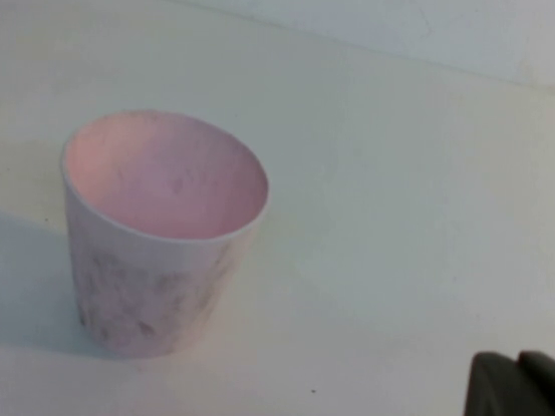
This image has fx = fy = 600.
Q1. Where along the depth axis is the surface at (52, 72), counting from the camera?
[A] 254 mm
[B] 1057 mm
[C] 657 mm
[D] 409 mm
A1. D

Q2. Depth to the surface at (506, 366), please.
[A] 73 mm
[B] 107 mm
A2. B

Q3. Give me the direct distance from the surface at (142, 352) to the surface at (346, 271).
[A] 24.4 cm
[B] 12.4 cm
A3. B

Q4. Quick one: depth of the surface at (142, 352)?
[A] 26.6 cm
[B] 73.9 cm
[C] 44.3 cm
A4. A

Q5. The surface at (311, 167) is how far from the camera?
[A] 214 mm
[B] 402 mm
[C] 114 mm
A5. B

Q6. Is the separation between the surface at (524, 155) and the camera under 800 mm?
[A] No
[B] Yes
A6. B

